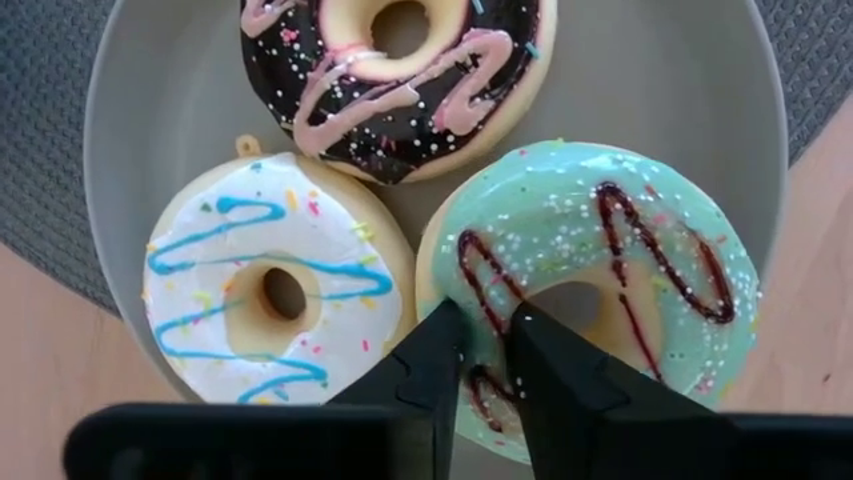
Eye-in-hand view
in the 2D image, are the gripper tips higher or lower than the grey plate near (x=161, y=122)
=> Lower
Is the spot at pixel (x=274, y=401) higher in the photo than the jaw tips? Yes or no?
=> No
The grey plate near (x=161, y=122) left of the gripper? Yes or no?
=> Yes
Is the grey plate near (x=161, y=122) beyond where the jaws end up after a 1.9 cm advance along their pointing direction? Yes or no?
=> Yes
